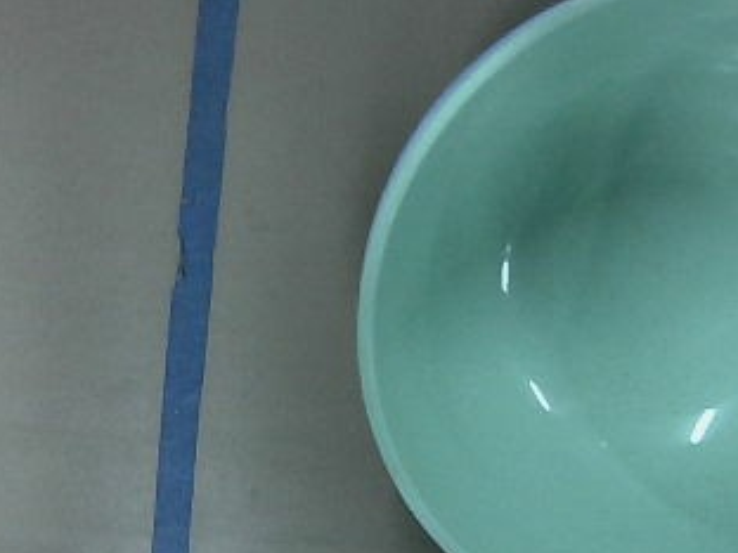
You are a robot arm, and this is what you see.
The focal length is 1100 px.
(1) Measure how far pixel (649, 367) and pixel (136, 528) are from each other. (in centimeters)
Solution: 15.2 cm
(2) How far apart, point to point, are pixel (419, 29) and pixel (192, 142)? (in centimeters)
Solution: 6.8 cm
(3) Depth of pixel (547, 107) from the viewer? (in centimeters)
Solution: 27.1 cm
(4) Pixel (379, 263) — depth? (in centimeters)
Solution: 23.5 cm
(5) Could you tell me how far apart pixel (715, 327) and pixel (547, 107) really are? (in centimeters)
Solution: 8.2 cm
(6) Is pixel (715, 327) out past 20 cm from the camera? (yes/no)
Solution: Yes
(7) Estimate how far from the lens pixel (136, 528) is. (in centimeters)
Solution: 32.2 cm
